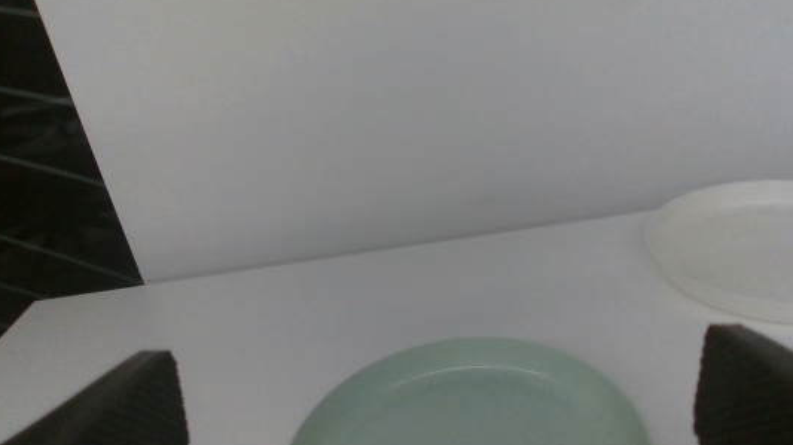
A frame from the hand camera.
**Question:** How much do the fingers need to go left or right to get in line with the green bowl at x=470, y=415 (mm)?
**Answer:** right by 30 millimeters

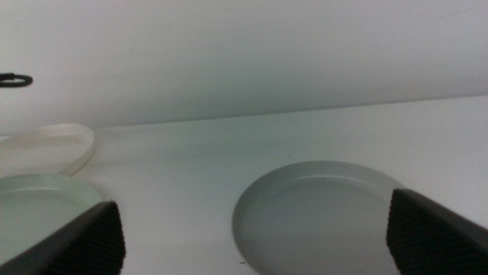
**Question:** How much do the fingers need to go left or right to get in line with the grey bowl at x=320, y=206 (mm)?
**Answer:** right by 78 millimeters

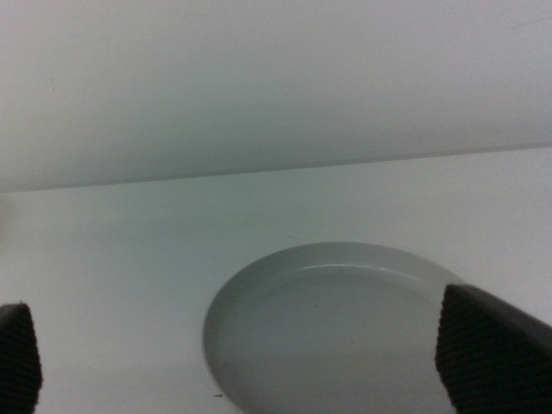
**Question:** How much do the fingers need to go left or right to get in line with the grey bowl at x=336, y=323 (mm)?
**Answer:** right by 75 millimeters

